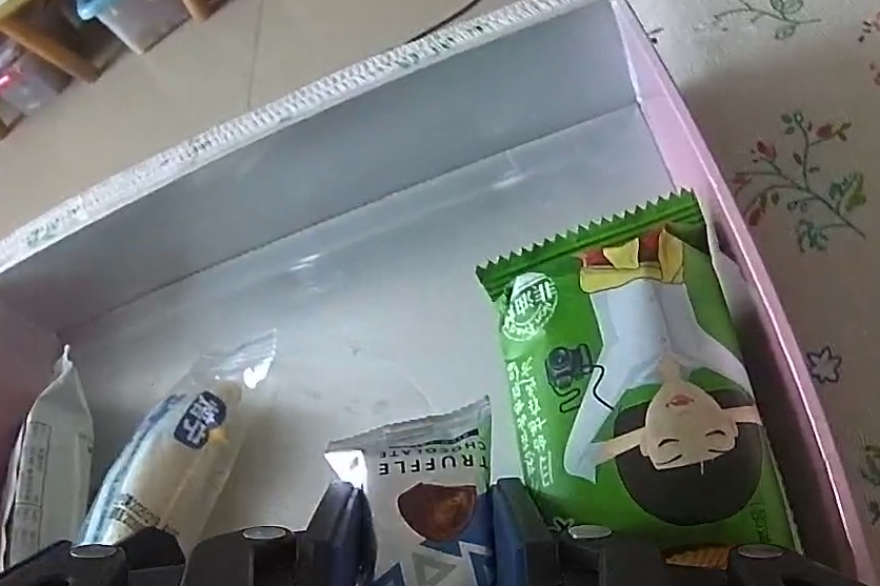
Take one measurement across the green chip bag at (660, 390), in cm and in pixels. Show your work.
Physical span ≈ 4.4 cm
Endpoints: (517, 432), (744, 367)
Apparent span = √((744 − 517)² + (432 − 367)²) = 236 px
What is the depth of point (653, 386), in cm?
13.5
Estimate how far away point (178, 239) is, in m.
0.242
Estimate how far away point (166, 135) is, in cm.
86.8
